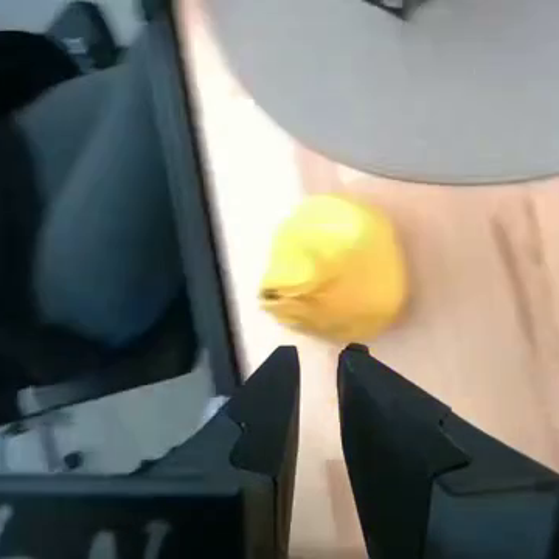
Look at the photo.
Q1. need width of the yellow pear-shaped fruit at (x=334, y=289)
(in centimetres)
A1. Just about 6.8cm.

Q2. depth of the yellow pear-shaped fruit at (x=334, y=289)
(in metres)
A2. It's about 0.222m away.

